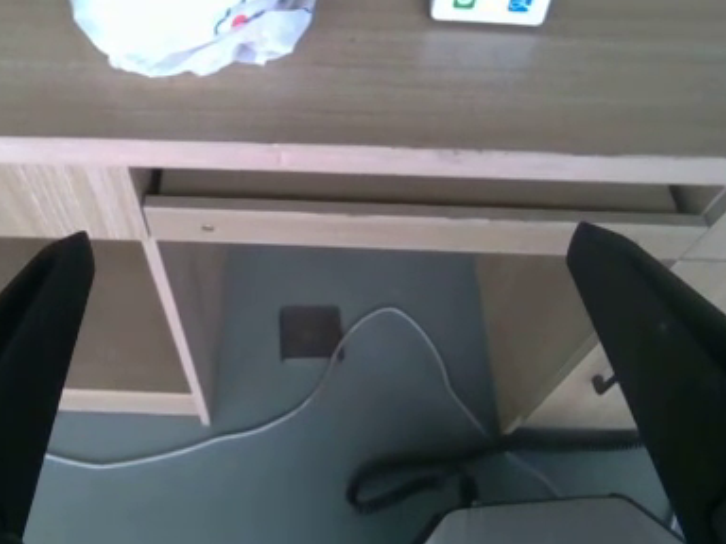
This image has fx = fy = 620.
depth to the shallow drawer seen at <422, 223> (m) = 0.581
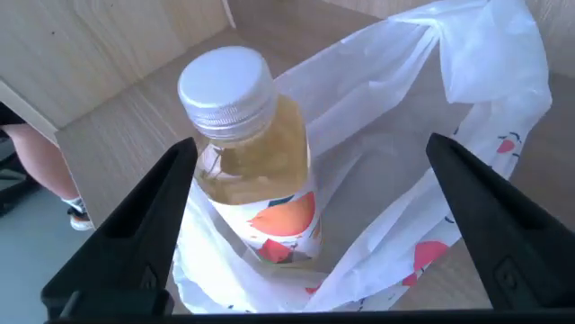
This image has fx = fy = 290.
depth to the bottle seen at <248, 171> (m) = 0.136
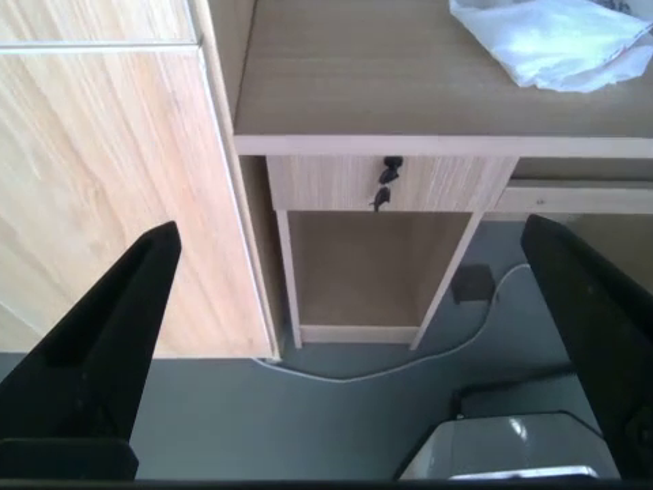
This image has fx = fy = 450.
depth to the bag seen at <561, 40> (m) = 0.489
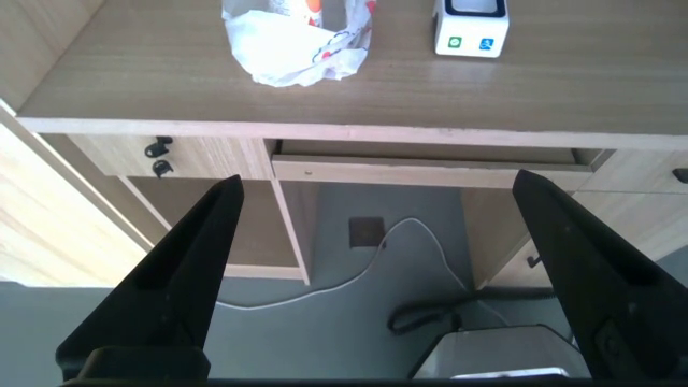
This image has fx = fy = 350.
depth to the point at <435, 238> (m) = 1.176
